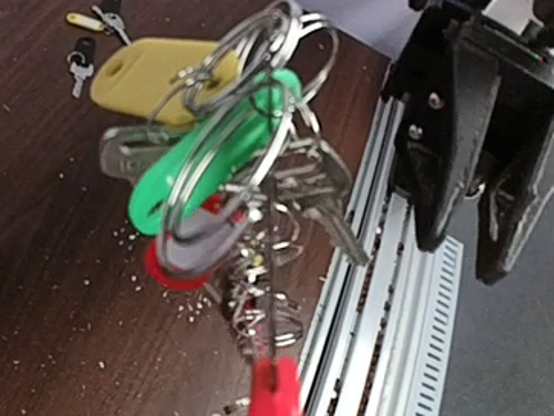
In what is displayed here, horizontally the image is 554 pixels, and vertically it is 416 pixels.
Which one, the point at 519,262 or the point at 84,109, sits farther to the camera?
the point at 519,262

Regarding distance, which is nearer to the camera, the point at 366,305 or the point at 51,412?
the point at 51,412

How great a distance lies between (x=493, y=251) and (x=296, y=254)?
0.339 metres

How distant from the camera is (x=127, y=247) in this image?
446 millimetres

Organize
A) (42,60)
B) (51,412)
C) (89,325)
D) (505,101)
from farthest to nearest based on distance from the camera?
(42,60), (89,325), (51,412), (505,101)

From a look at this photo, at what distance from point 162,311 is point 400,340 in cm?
23.8

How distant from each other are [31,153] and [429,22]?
15.43 inches

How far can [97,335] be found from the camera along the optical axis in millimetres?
395

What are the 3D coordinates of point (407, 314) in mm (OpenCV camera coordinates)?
(137, 112, 521)

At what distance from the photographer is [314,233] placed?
0.533 metres

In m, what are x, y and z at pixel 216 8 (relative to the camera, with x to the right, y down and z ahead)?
(-0.083, -0.274, 0.668)

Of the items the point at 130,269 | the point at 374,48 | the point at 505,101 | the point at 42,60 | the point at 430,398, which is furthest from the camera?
the point at 374,48

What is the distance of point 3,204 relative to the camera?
0.417 meters

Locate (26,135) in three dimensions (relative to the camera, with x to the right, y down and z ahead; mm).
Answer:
(-245, -69, 460)

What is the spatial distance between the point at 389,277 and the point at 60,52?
0.441 meters

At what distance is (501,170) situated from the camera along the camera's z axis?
0.729ft

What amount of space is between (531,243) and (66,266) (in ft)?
1.935

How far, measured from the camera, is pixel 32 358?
0.364 m

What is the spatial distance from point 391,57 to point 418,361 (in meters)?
0.526

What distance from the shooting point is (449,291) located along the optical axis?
0.559m

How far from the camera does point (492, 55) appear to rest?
18.7 cm

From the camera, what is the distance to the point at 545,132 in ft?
0.591
